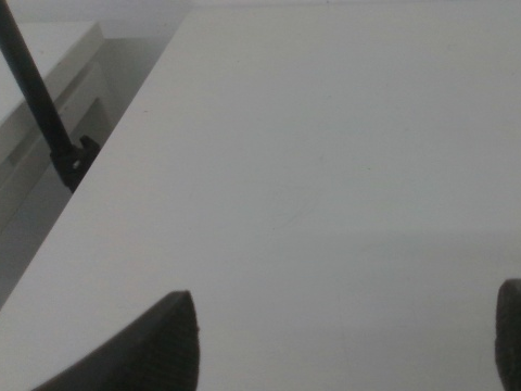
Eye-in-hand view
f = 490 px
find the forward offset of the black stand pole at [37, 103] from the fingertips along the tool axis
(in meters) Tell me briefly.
Roughly 0.304 m.

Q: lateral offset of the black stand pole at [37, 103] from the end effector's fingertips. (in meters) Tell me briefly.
Best guess: 0.247 m to the left.

